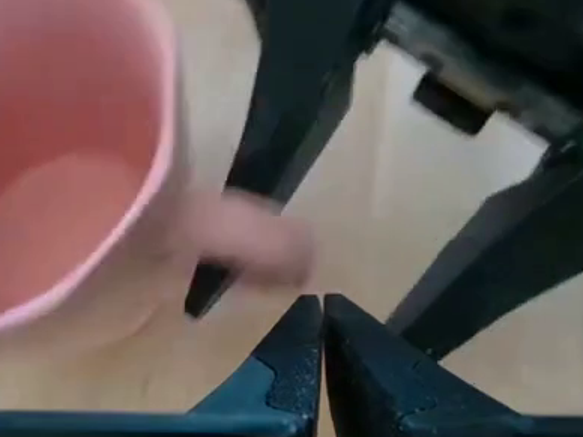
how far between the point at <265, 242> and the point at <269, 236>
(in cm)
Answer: roughly 0.2cm
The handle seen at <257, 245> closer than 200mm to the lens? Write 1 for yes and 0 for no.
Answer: 1
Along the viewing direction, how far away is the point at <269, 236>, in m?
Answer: roughly 0.105m
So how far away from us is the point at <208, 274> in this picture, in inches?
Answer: roughly 4.2in
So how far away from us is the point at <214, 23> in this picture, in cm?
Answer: roughly 22.0cm
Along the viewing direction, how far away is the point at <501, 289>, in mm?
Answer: roughly 100mm
